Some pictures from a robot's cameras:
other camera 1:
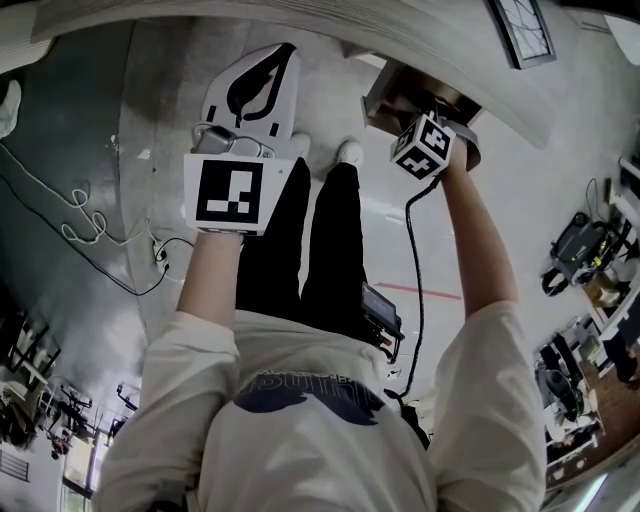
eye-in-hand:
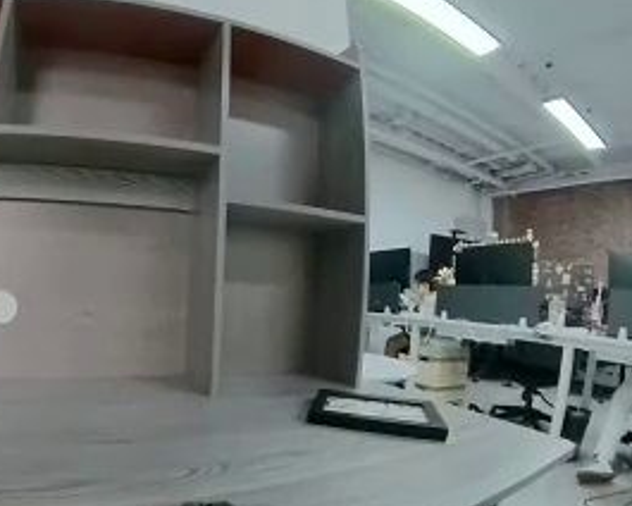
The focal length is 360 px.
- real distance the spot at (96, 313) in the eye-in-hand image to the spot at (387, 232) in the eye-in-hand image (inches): 176.0
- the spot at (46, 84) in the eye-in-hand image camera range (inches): 18.0
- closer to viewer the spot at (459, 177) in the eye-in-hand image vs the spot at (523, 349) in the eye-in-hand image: spot at (523, 349) in the eye-in-hand image
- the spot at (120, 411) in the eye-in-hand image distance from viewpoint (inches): 13.2
